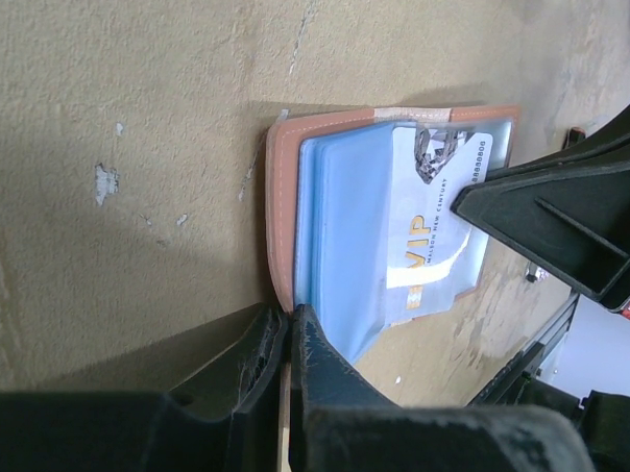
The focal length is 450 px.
Question: What's nearer the camera in this picture, the point at (466, 245) or the point at (6, 122)? Tell me briefly.
Answer: Looks like the point at (6, 122).

Question: If I'm looking through this camera, how far away is the point at (5, 44) in inches? Roughly is fine. Tell me briefly.
Answer: Estimated at 3 in.

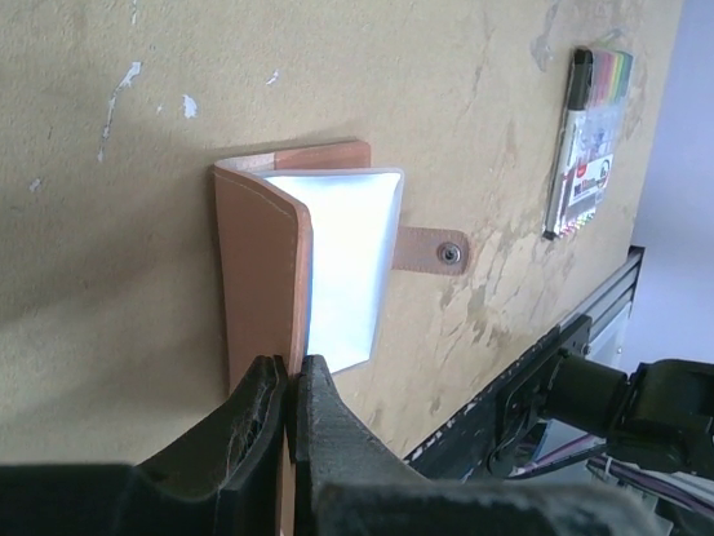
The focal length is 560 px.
Question: What's nearer the camera in this picture, the point at (651, 432) or the point at (164, 398)? Tell me briefly.
Answer: Looks like the point at (164, 398).

Question: If I'm looking through this camera, how far away is the point at (368, 89) in inches? Roughly is fine. Tell me briefly.
Answer: Estimated at 9 in.

